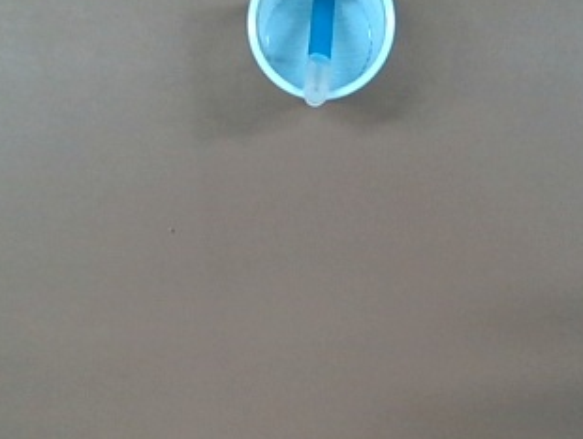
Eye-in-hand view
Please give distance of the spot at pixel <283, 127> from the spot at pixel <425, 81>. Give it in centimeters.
11.2 cm
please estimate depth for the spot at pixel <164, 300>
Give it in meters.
0.585 m
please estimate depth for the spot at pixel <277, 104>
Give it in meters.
0.567 m
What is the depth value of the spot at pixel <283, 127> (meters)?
0.568 m
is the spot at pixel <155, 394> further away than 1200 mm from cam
no
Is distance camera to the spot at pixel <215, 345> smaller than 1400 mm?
yes
